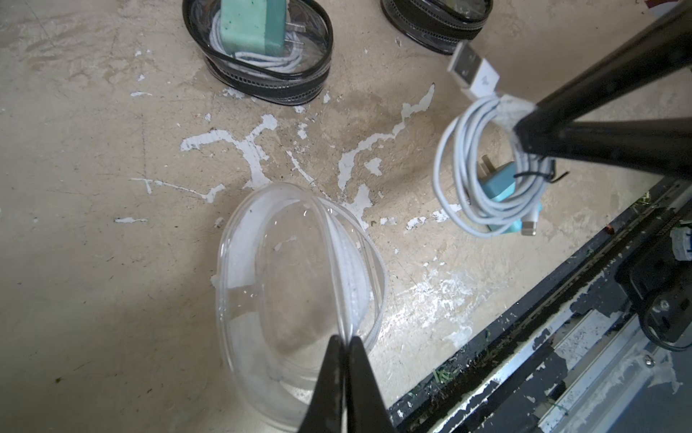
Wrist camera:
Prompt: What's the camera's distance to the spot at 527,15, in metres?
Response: approximately 0.294 m

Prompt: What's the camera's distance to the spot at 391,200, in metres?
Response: approximately 0.205 m

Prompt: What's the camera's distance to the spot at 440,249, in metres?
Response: approximately 0.205 m

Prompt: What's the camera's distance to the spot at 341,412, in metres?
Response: approximately 0.063 m

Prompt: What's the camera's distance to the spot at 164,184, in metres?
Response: approximately 0.170 m

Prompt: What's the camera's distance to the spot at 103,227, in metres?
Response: approximately 0.157 m

